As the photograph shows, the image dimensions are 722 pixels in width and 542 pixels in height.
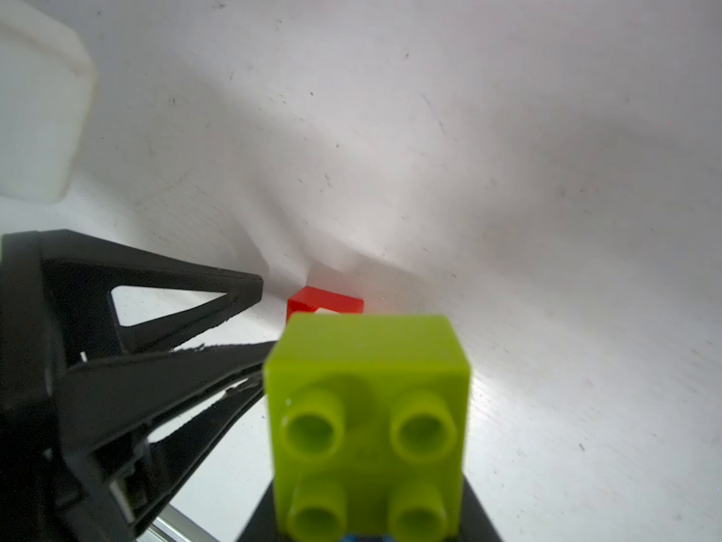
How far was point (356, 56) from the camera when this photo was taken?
12.8cm

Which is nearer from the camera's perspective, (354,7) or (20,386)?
(20,386)

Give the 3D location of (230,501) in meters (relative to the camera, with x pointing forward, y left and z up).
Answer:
(0.216, 0.086, -0.142)

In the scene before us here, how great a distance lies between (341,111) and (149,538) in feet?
1.034

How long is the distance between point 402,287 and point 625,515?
142mm

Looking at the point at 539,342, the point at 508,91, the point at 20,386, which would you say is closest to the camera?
the point at 20,386

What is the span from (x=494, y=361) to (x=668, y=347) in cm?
6.4

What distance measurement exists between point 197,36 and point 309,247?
0.098 meters

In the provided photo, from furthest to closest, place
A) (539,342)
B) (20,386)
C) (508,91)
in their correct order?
(539,342)
(508,91)
(20,386)

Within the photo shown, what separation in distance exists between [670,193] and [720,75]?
3.6 centimetres

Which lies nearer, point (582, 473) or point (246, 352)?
point (246, 352)

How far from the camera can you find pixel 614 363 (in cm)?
13.4

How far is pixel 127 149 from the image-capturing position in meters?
0.165

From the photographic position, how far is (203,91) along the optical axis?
0.484 feet

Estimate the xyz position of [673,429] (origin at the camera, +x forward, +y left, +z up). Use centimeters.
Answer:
(13.5, -13.0, -6.1)

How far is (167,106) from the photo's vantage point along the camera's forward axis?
6.05 inches

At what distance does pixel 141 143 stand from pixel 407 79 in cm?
13.3

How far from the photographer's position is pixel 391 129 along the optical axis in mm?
132

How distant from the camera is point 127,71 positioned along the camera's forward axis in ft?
0.506

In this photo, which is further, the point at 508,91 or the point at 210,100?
the point at 210,100

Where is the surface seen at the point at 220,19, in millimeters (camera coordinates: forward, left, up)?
(138, 60, 100)

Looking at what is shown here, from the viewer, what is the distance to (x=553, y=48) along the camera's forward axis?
113mm

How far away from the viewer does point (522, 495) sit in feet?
0.530
